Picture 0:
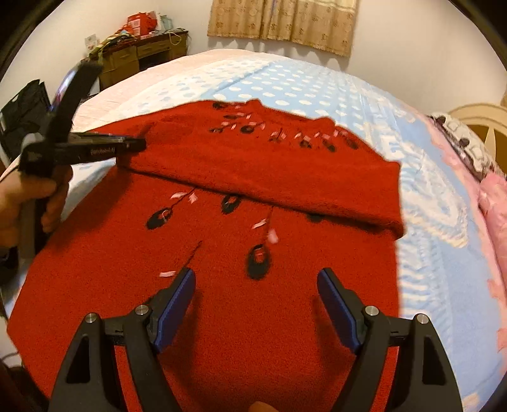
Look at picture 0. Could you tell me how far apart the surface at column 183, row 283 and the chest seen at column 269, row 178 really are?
0.141 m

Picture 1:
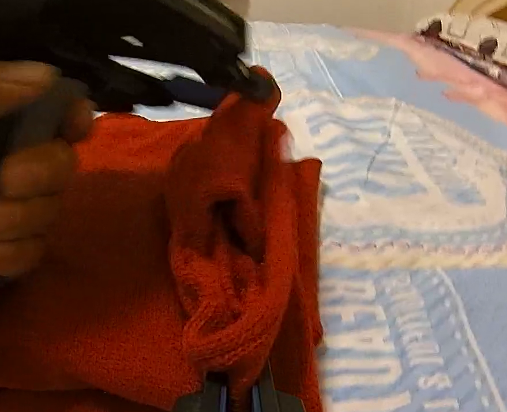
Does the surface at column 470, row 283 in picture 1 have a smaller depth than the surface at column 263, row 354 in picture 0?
no

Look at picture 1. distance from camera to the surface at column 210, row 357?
0.097 m

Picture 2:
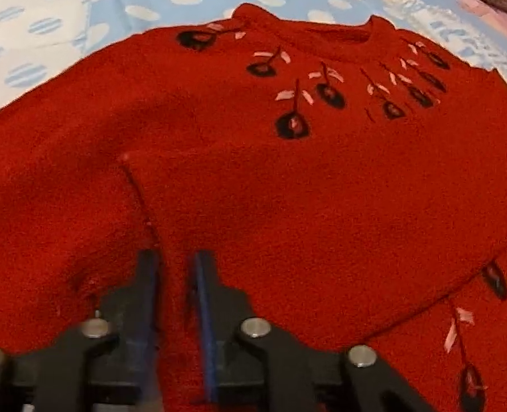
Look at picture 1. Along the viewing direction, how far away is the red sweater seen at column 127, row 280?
0.131 m

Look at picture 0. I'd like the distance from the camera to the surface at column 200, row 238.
0.156 m

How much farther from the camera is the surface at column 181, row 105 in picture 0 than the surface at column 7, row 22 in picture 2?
0.108 m

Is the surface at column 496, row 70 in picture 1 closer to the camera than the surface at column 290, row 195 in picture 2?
no

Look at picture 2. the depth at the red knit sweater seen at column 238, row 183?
0.153 m

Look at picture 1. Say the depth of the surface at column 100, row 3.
0.088 m

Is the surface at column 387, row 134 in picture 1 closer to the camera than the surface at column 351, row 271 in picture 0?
no

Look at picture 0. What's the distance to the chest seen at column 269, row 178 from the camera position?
0.199 m

